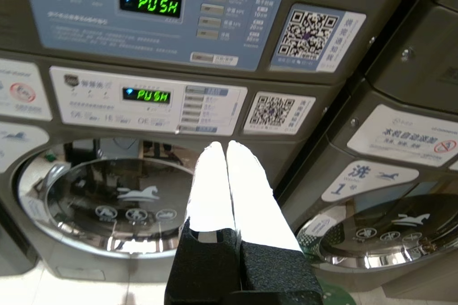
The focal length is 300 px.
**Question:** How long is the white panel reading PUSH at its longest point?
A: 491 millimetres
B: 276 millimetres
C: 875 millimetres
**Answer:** B: 276 millimetres

